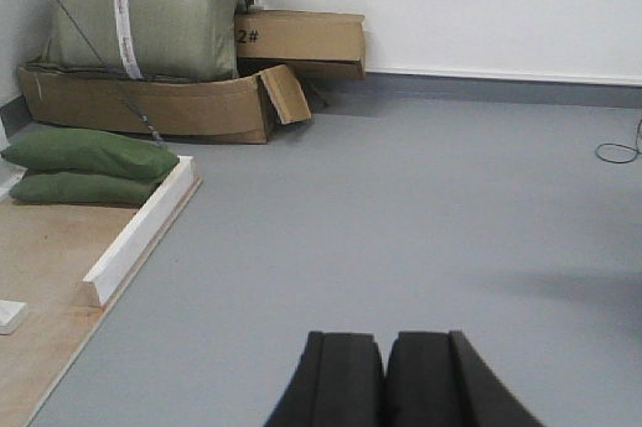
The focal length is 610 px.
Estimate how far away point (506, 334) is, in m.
1.469
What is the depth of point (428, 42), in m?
2.642
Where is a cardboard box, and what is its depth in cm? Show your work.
Position in the image: (324, 45)
Opposite edges: (299, 73), (302, 11)
Apparent size = √((302 - 299)² + (73 - 11)²) = 62 px
Physical size ≈ 25.2 cm
Depth = focal length × physical size / apparent size = 610 × 25.2 / 62 = 247.9 cm
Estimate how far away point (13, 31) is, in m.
2.328
